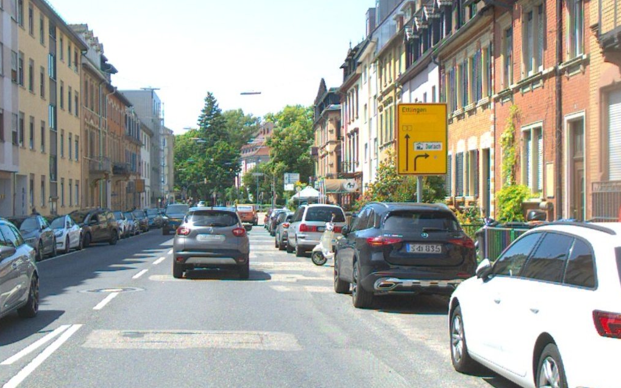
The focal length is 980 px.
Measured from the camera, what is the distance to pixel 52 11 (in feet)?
170

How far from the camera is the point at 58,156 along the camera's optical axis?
5627cm

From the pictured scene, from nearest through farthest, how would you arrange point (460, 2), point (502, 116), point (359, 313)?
point (359, 313), point (502, 116), point (460, 2)

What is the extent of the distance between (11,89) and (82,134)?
23279 millimetres

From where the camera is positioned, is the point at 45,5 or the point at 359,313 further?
the point at 45,5

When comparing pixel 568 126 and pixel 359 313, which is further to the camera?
pixel 568 126

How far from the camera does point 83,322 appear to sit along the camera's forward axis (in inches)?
539

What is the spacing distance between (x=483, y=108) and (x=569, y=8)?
9506mm

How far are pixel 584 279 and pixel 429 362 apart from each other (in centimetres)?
372

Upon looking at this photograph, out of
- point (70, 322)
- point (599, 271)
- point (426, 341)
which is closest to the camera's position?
point (599, 271)

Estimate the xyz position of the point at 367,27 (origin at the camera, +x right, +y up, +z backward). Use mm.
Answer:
(4068, 11549, -72452)

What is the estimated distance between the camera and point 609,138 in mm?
23387

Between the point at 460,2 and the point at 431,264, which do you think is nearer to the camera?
the point at 431,264

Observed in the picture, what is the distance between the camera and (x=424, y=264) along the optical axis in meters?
15.3

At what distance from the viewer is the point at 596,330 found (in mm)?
6441

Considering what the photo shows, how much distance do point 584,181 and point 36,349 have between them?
1754cm

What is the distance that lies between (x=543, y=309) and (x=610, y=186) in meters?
13.3

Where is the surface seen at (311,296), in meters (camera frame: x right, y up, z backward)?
(0.00, -1.79, -17.96)

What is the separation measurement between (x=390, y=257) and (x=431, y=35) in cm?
3299

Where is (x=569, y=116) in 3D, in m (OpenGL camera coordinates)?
(6.53, 1.88, -25.66)

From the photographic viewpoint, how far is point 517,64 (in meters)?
30.1

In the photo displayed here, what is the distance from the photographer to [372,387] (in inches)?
345

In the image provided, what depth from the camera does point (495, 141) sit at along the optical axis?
109ft
